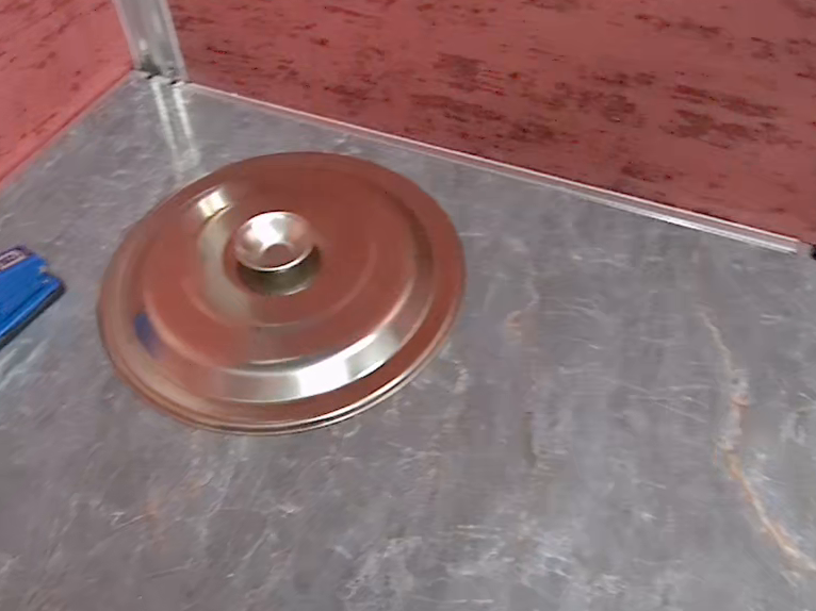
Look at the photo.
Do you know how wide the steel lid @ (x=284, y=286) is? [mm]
261 millimeters.
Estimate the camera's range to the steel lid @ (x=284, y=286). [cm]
50.0 centimeters.
